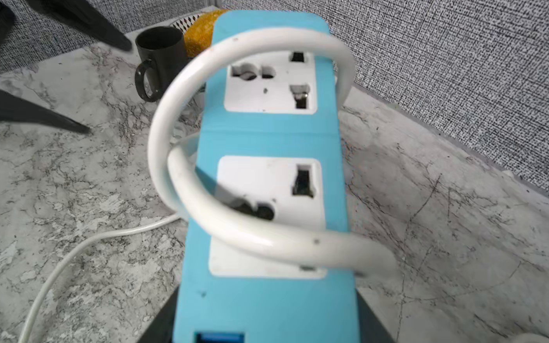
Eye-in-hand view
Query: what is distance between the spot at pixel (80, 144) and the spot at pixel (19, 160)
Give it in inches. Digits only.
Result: 3
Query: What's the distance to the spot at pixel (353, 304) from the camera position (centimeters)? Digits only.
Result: 8
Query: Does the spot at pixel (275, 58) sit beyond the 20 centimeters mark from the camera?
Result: no
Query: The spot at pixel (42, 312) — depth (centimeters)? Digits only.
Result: 28
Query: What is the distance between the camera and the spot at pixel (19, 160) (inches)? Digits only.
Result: 16
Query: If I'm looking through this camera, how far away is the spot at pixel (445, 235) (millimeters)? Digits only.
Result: 361
